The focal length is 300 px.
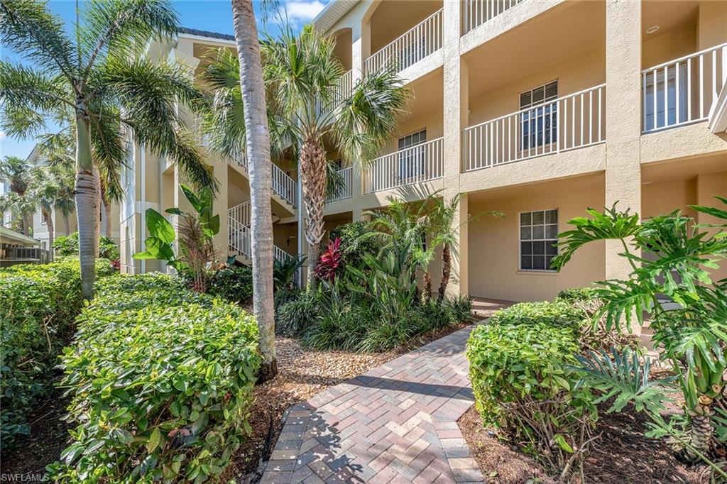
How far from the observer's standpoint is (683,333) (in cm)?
217

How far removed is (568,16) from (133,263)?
19.0 metres

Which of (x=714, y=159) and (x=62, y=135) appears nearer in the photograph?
(x=714, y=159)

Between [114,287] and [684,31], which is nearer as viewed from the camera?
[114,287]

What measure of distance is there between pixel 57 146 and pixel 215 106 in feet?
30.3

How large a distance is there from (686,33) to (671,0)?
141 cm

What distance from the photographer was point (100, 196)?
1633 cm

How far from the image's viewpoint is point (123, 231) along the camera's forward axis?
16.8 metres

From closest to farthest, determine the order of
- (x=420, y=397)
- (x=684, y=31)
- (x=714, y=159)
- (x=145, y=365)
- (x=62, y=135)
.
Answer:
(x=145, y=365)
(x=420, y=397)
(x=714, y=159)
(x=684, y=31)
(x=62, y=135)

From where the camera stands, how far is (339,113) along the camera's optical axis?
24.6 ft

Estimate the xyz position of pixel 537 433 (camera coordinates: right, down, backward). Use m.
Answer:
(1.55, 1.70, -2.64)

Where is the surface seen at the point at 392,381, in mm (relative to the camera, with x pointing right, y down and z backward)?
(426, 2016, -4281)

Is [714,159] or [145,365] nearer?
[145,365]

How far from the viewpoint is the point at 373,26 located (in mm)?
11805

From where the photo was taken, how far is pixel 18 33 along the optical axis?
20.2 feet

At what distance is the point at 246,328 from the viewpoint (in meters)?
3.20

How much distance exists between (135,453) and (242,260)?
393 inches

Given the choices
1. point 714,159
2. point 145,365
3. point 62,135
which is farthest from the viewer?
point 62,135

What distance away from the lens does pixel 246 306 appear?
9.46 meters

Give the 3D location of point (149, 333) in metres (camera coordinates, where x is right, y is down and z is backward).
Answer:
(-2.00, 0.85, -2.76)

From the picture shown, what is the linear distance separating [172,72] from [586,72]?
11221 millimetres

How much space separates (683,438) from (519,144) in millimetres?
8547

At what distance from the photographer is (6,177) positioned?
95.0 ft
